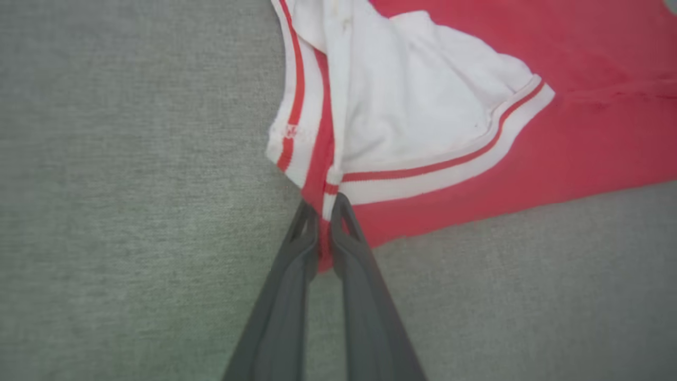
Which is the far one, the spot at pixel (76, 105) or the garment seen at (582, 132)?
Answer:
The garment seen at (582, 132).
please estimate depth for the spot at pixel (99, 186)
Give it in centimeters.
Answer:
10.9 cm.
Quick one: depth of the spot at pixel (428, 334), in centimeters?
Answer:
12.0 cm.
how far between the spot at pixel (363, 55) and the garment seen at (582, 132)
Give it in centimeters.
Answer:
15.7 cm.
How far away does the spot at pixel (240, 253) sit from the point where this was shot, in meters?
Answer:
0.113 m.
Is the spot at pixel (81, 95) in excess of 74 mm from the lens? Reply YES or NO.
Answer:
YES.
